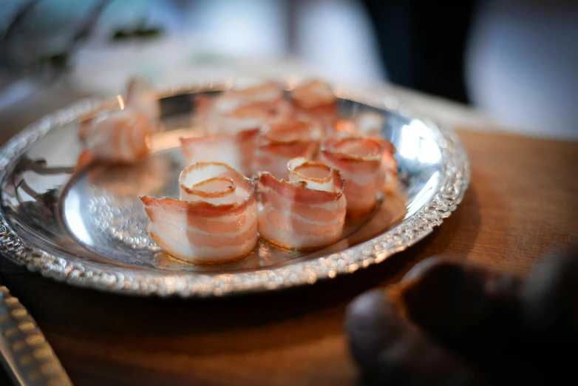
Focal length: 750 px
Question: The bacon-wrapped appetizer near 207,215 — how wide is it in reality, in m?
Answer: About 0.05 m

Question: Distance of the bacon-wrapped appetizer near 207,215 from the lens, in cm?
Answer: About 31 cm

